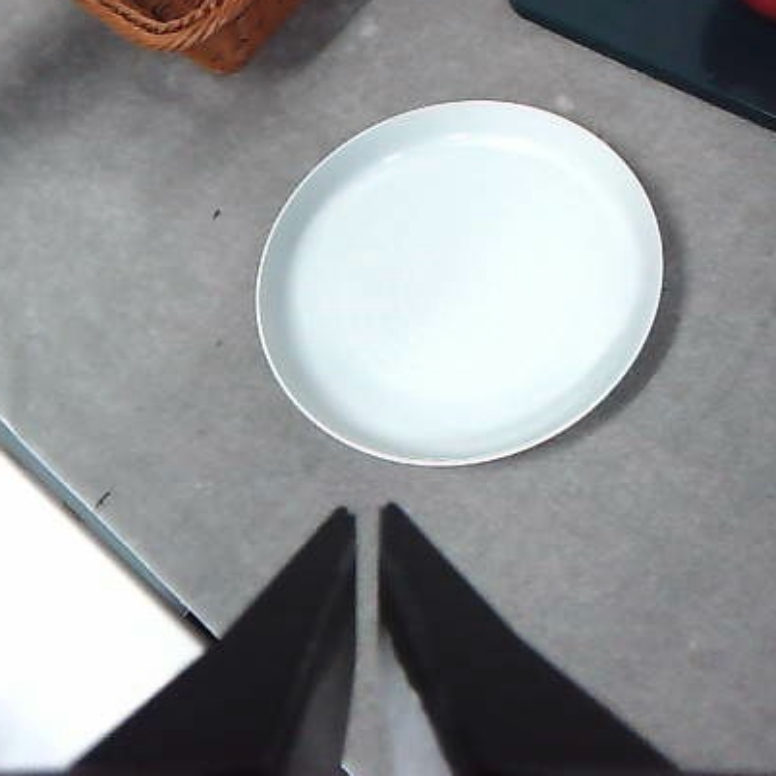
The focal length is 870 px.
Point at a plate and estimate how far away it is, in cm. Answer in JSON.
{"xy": [460, 271], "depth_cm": 40.9}
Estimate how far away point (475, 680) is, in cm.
7.8
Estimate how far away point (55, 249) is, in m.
0.486
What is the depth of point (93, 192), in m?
0.496
